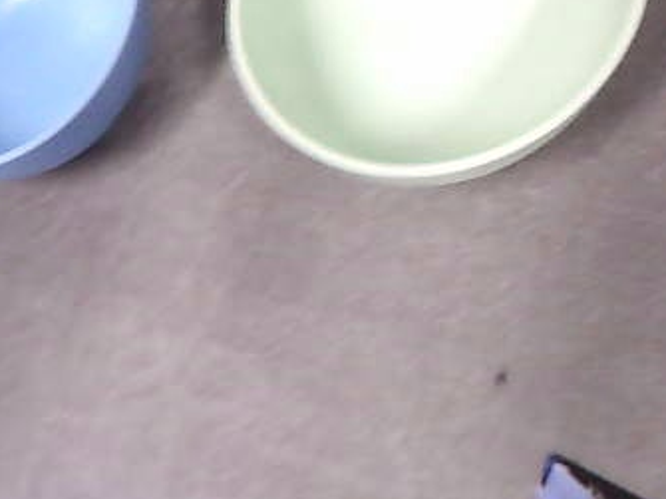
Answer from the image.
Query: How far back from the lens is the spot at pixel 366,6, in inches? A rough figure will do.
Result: 14 in.
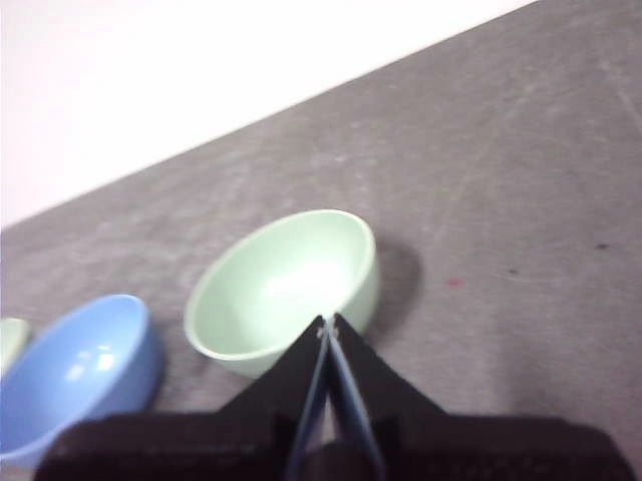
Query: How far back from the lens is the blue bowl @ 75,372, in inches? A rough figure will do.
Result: 15 in.
